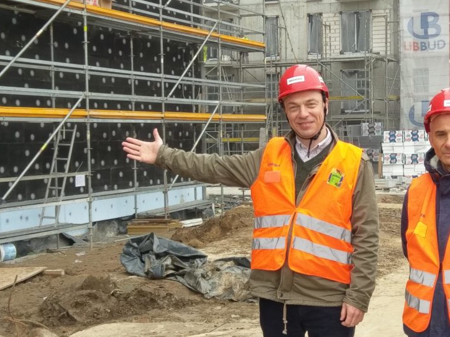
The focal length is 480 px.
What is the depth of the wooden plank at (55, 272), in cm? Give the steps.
Opposite edges: (42, 272), (65, 272)
Physical size ≈ 33.6 cm
Apparent size = 65 - 42 = 23 px
Depth = focal length · physical size / apparent size = 480 · 33.6 / 23 = 701.2 cm
